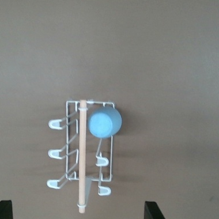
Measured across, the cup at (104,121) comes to 0.066 metres.
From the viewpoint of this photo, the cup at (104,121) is 0.469 metres away.
